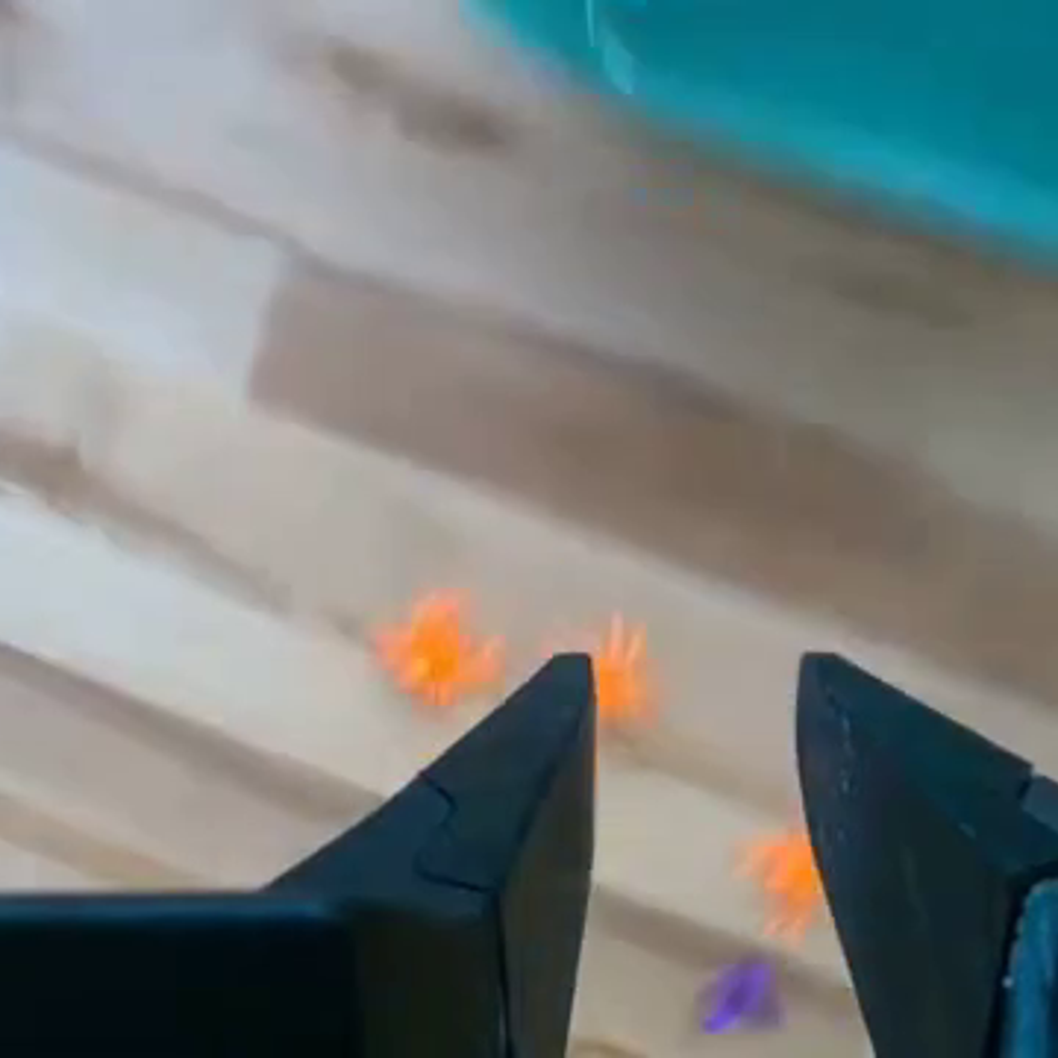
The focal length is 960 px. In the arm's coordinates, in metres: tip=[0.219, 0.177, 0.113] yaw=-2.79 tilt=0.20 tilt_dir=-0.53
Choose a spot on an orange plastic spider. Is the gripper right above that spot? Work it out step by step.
Orange plastic spider: pixel (433, 656)
Spot straight below the gripper: (729, 500)
Error right in the picture: about -0.076 m
Error up in the picture: about -0.042 m
Picture right, in the arm's axes = (cos(yaw), sin(yaw)) = (cos(-2.79), sin(-2.79)) = (-0.939, -0.344)
Picture up, in the arm's axes = (-sin(yaw), cos(yaw)) = (0.344, -0.939)
Move = error right * picture right + error up * picture up = -0.076 * (-0.939, -0.344) + (-0.042) * (0.344, -0.939) = (0.057, 0.066) m
Target = tip + move = (0.219, 0.177) + (0.057, 0.066) = (0.276, 0.243) m
Distance to move = sqrt(0.057^2 + 0.066^2) = 0.087 m
Lined up (within 0.02 m)? 0.087 >= 0.02, so no
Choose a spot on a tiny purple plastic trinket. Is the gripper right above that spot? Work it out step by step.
Tiny purple plastic trinket: pixel (739, 1000)
Spot straight below the gripper: (729, 500)
Error right in the picture: about 0.005 m
Error up in the picture: about -0.139 m
Picture right, in the arm's axes = (cos(yaw), sin(yaw)) = (cos(-2.79), sin(-2.79)) = (-0.939, -0.344)
Picture up, in the arm's axes = (-sin(yaw), cos(yaw)) = (0.344, -0.939)
Move = error right * picture right + error up * picture up = 0.005 * (-0.939, -0.344) + (-0.139) * (0.344, -0.939) = (-0.053, 0.129) m
Target = tip + move = (0.219, 0.177) + (-0.053, 0.129) = (0.166, 0.306) m
Distance to move = sqrt((-0.053)^2 + 0.129^2) = 0.139 m
Lined up (within 0.02 m)? 0.139 >= 0.02, so no
